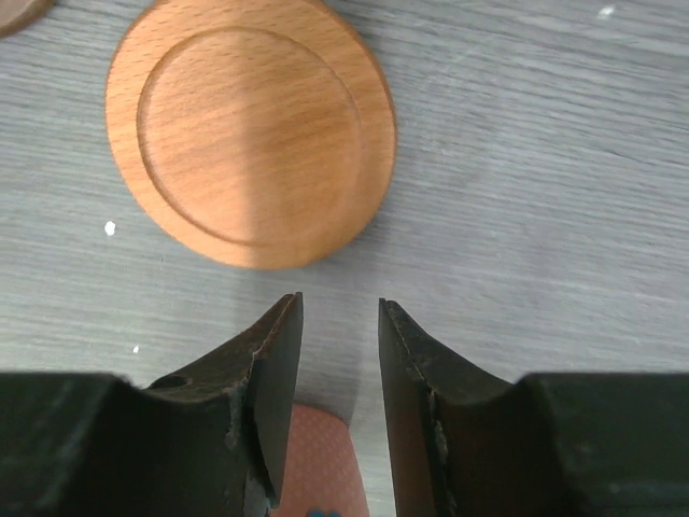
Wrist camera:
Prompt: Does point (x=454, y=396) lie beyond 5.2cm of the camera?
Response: Yes.

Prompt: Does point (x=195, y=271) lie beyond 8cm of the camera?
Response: Yes.

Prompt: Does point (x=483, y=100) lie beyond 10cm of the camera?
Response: Yes.

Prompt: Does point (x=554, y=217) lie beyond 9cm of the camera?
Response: Yes.

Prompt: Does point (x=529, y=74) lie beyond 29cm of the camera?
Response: No.

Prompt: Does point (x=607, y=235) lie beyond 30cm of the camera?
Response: No.

